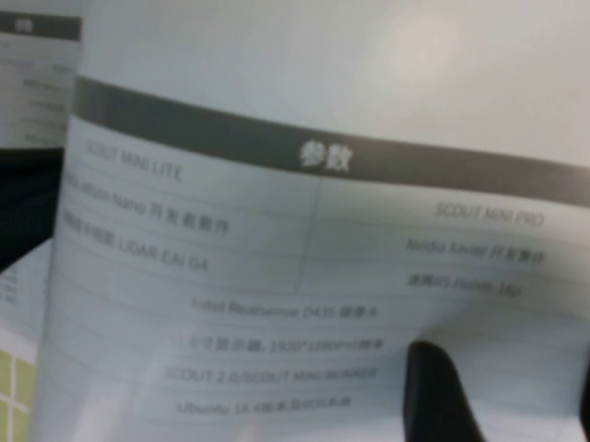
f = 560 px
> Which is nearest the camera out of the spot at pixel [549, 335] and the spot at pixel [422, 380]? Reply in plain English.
Should be the spot at pixel [422, 380].
